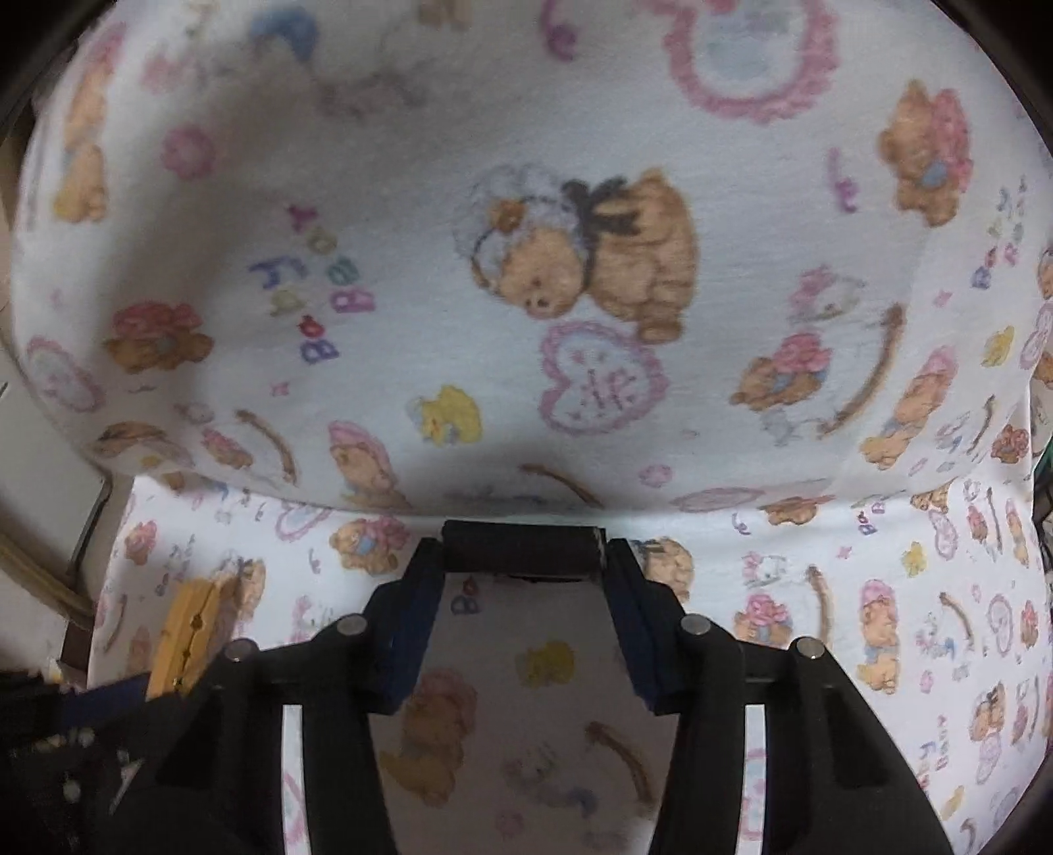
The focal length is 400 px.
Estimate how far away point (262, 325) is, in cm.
7.2
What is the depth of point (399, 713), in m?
0.105
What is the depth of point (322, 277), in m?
0.064
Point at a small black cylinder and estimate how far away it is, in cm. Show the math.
Pixel: (520, 550)
Opposite edges: (521, 578), (523, 524)
Size in the image = √((523 - 521)² + (578 - 524)²) = 54 px
Real size ≈ 1.6 cm
Depth = focal length · real size / size in the image = 400 · 1.6 / 54 = 11.9 cm
